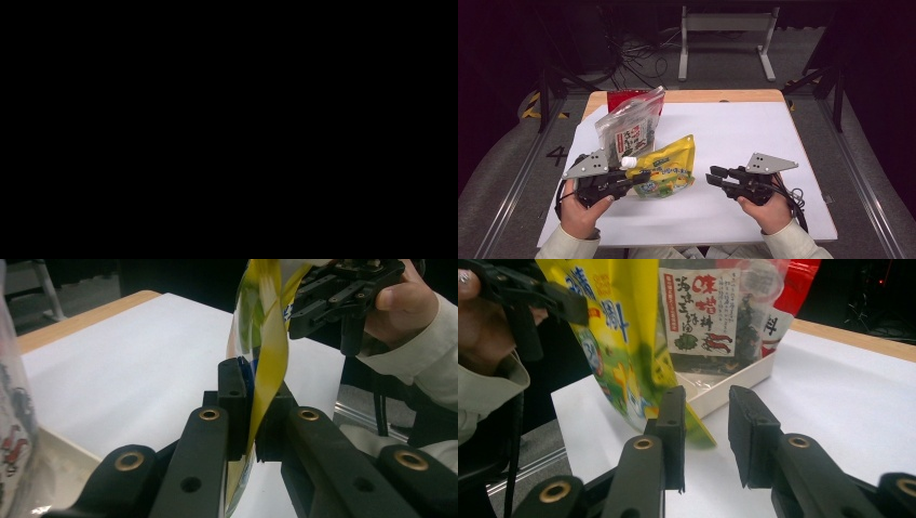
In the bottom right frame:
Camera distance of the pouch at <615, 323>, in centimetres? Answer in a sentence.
That's 15.5 centimetres.

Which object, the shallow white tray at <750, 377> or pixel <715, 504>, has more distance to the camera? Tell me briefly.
The shallow white tray at <750, 377>.

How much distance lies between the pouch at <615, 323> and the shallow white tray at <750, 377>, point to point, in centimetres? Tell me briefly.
Around 24.9 centimetres.

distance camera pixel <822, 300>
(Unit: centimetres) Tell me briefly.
146.7 centimetres.

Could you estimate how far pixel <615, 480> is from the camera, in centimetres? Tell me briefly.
About 5.6 centimetres.

